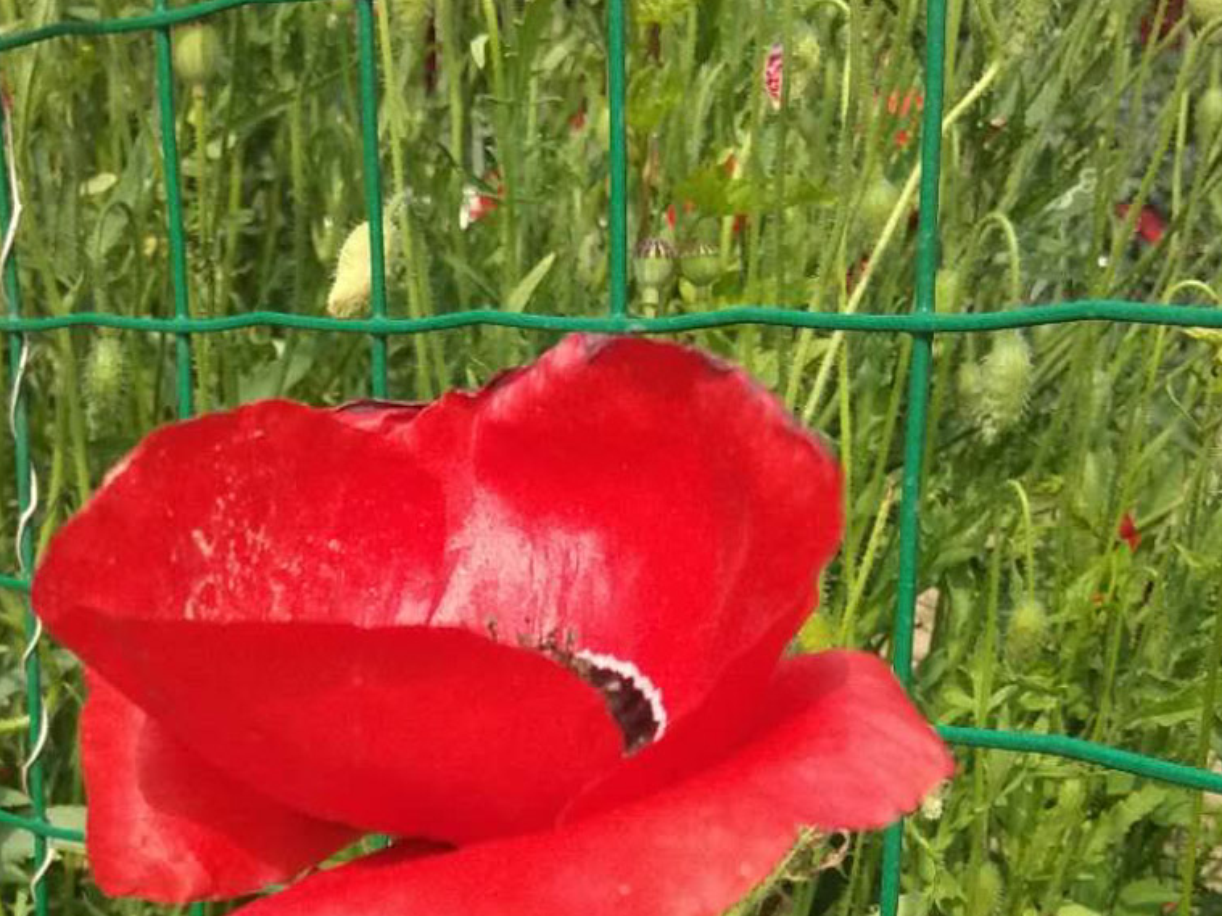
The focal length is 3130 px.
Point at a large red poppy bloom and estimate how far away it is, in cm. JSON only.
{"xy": [454, 705], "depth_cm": 30.8}
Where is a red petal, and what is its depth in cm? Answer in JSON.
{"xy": [516, 913], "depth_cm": 30.2}
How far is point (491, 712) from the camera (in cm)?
30.9
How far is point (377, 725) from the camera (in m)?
0.312
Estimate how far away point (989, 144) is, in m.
0.626
